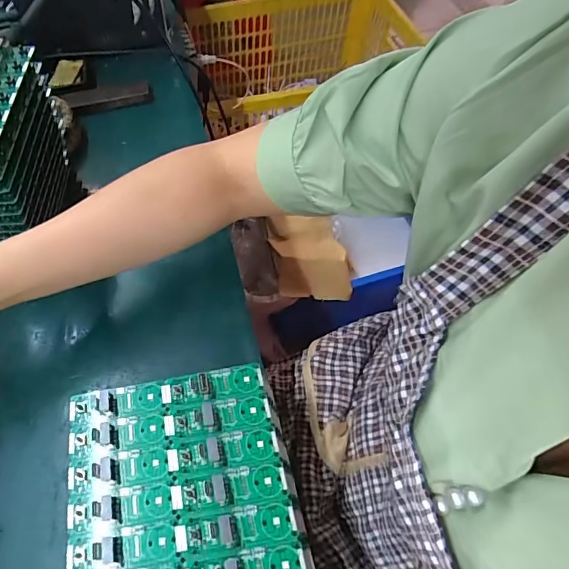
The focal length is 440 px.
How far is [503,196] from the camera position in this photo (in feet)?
0.75

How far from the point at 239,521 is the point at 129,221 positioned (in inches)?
8.29

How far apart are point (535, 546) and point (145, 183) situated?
0.956 feet

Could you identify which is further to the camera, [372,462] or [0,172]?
[372,462]

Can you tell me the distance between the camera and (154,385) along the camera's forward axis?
309mm

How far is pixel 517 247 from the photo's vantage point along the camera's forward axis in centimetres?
23.9

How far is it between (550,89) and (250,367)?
0.23 m

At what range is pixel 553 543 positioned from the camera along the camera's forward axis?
0.22 metres

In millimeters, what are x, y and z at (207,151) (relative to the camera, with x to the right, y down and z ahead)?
(-63, -106, 338)

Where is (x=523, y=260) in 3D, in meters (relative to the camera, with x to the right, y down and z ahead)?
(0.110, -0.013, 0.238)

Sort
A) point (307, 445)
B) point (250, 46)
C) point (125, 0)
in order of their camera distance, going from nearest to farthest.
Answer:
1. point (307, 445)
2. point (125, 0)
3. point (250, 46)

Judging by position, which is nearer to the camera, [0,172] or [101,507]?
[101,507]

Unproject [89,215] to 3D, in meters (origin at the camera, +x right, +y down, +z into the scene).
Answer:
(-0.143, -0.050, 0.296)

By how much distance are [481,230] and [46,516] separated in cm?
34.0

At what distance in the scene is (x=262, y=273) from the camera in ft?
3.04

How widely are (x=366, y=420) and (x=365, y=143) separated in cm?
26.7

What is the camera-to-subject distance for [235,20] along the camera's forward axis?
1.23 m

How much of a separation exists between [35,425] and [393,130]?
33.9 cm

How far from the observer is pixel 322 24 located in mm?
1419

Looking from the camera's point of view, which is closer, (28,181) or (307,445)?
(28,181)

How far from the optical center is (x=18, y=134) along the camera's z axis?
12.61 inches

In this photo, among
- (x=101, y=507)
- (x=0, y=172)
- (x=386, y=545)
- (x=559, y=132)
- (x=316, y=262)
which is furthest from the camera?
(x=316, y=262)

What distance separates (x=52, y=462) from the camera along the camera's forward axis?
1.069 feet
